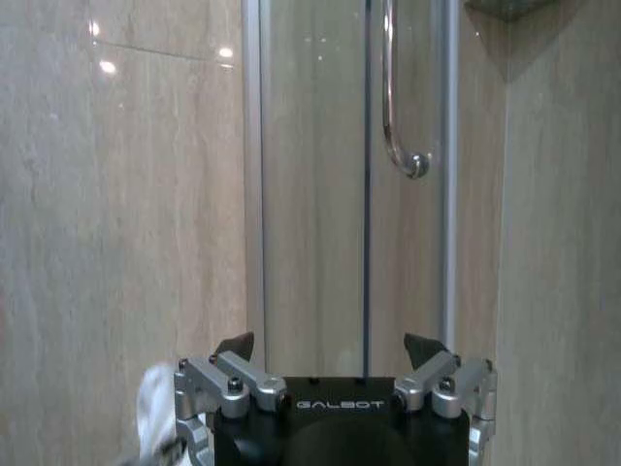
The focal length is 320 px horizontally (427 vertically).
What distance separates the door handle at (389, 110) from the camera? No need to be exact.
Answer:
29 cm.
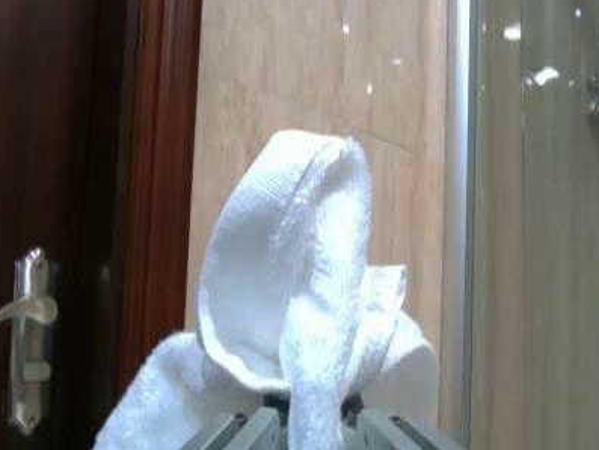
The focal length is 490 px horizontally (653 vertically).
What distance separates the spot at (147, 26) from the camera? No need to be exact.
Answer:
52 cm.
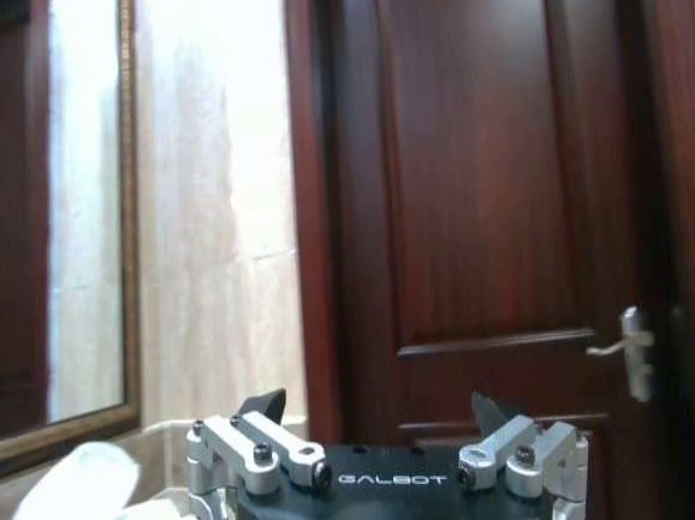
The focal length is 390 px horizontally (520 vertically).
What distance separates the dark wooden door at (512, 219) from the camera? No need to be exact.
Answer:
90 cm.
